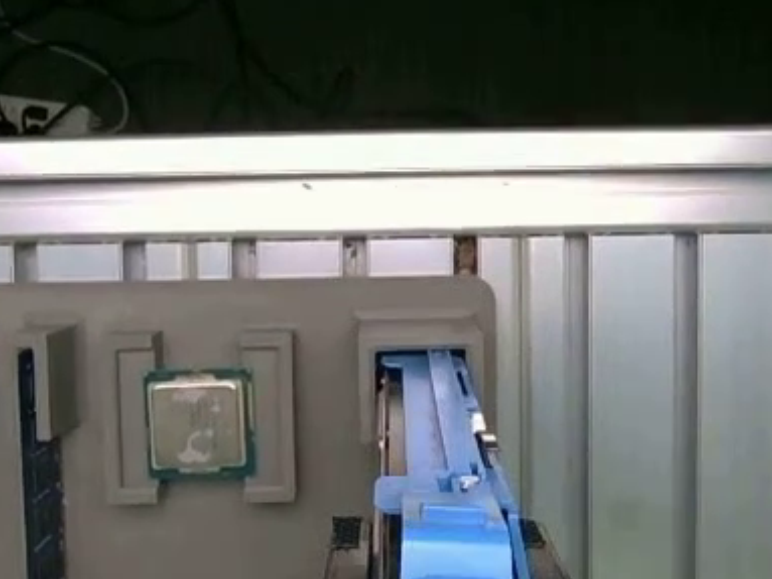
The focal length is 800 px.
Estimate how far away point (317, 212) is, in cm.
28.6
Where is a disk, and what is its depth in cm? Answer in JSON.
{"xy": [436, 426], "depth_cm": 18.7}
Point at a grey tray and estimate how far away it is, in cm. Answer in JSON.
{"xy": [17, 325], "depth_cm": 27.7}
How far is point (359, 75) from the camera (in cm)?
109.8
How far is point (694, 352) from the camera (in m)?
0.289
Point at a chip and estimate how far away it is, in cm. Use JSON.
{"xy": [198, 422], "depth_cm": 27.0}
